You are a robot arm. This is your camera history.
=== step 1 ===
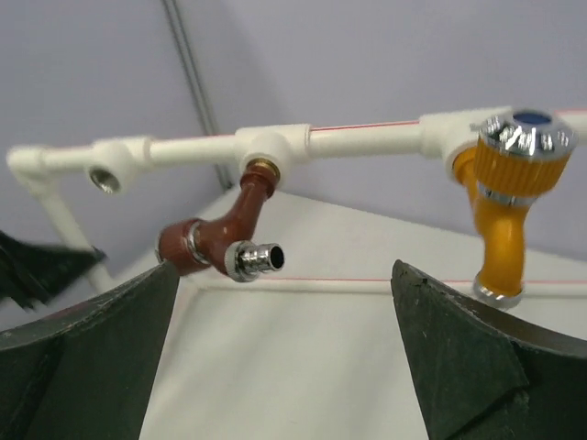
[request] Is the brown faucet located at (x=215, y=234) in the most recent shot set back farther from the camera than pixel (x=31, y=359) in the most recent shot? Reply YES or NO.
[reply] YES
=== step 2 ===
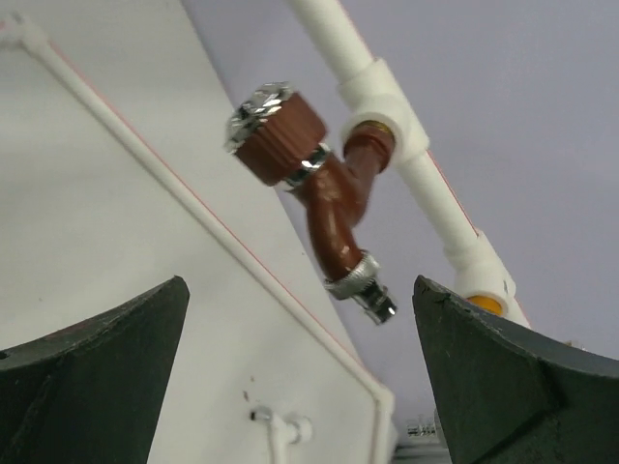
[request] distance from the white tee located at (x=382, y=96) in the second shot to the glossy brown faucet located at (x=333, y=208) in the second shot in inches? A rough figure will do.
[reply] approx 4 inches
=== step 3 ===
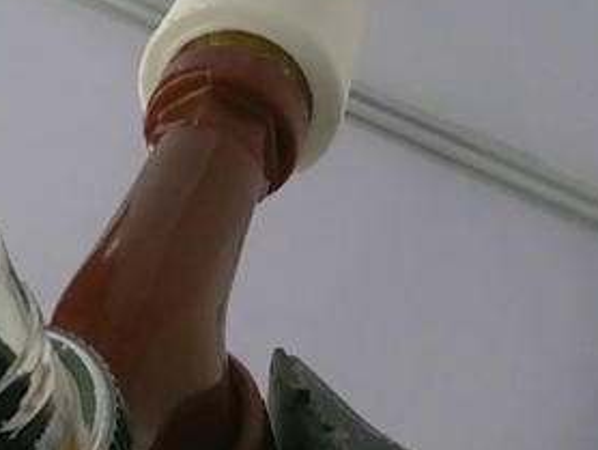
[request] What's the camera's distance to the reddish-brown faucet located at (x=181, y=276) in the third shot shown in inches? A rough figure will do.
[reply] I'd estimate 5 inches.
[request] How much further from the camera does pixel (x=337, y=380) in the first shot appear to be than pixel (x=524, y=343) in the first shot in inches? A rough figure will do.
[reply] Pixel (x=337, y=380) in the first shot is farther by 18 inches.
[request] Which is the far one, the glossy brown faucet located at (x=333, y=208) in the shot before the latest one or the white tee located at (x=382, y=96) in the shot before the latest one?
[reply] That's the white tee.
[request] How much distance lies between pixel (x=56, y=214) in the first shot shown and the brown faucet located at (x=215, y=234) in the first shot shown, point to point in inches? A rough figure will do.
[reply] roughly 11 inches
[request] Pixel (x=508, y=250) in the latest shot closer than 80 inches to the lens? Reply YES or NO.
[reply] YES
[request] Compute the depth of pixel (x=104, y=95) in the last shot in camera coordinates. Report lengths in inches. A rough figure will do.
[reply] Roughly 34 inches.
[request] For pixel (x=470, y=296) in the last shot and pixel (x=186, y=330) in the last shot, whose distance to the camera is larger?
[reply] That would be pixel (x=470, y=296) in the last shot.
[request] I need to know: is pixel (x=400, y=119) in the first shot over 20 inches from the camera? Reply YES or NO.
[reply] YES
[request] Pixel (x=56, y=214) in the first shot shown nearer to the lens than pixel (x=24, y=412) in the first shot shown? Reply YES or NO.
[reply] NO
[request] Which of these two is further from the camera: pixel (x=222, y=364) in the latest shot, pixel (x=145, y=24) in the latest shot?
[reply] Pixel (x=145, y=24) in the latest shot is deeper.
